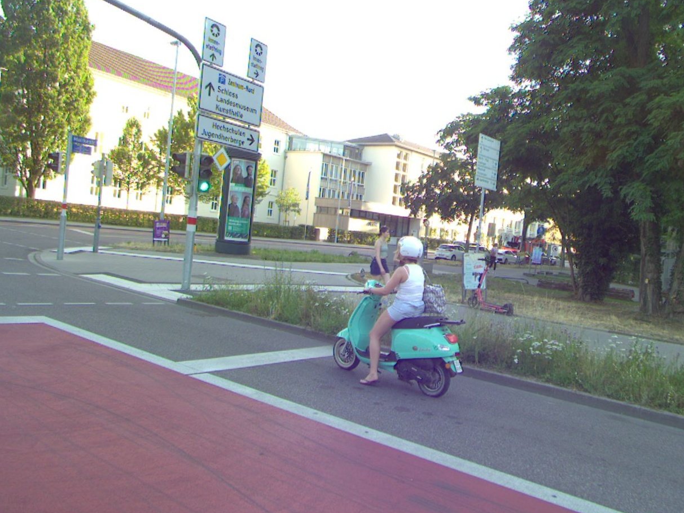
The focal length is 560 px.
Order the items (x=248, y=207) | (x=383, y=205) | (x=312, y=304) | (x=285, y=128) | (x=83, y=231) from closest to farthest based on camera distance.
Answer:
(x=312, y=304) < (x=248, y=207) < (x=83, y=231) < (x=383, y=205) < (x=285, y=128)

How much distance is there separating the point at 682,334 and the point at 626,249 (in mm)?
8329

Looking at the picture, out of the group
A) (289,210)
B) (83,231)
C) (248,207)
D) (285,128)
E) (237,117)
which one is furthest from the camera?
(285,128)

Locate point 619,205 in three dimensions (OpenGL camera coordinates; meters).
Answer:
(9.42, 1.66, -18.13)

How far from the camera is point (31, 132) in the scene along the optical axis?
41638 millimetres

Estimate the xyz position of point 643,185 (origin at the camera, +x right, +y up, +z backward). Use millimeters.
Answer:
(7459, 1688, -13181)

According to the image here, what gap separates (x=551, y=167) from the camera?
762 inches

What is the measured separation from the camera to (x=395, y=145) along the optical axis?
252 feet

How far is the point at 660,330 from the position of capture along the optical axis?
37.8 feet

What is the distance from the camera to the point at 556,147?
56.1ft

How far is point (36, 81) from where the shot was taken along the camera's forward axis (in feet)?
126

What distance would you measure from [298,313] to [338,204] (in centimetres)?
5637

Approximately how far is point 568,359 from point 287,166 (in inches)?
2818

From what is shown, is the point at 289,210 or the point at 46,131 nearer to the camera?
the point at 46,131

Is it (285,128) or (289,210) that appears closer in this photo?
(289,210)

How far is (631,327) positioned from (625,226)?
27.9ft

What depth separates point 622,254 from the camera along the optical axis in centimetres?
1895

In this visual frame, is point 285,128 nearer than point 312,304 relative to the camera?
No

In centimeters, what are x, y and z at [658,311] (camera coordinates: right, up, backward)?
(899, -149, -1511)

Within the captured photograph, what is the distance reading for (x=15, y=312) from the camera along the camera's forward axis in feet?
27.7

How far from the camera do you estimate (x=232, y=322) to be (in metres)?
9.86

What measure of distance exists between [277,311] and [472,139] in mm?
14214

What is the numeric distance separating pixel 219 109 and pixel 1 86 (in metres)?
33.9
